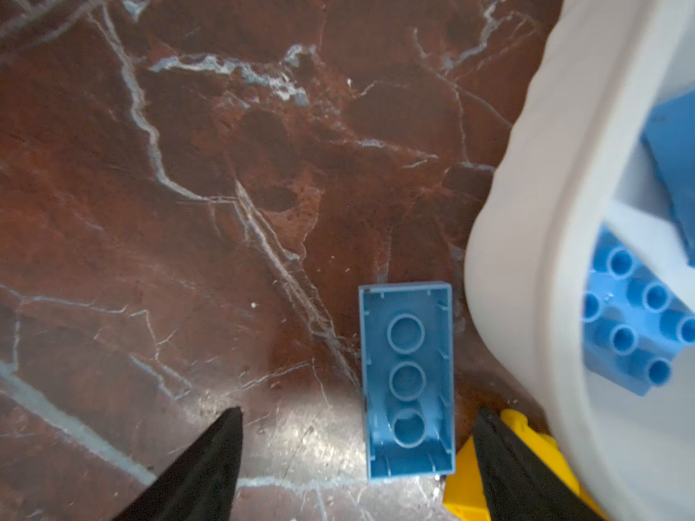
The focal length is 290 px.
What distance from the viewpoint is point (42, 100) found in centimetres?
10.4

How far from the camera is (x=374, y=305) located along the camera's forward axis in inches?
3.93

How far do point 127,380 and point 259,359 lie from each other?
0.049 meters

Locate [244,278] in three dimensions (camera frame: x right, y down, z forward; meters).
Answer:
(-0.038, 0.006, 0.110)

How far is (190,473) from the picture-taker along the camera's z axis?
6.9 centimetres

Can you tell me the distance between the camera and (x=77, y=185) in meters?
0.106

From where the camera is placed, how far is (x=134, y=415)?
11.2 centimetres

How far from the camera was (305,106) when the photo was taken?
0.348 ft

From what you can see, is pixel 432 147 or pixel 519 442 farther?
pixel 432 147

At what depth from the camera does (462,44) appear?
4.17 inches

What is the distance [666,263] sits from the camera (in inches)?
4.33

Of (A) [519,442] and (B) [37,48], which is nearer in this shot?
(A) [519,442]

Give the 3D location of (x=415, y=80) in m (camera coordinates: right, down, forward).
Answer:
(0.025, -0.062, 0.106)

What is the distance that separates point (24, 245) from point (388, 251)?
0.131 meters

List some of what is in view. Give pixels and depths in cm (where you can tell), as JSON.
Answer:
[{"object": "white tub", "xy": [524, 280]}, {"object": "blue brick", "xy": [408, 383], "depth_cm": 10.3}]

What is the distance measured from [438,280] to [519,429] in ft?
0.186

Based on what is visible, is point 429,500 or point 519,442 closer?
point 519,442

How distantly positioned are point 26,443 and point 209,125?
130 millimetres
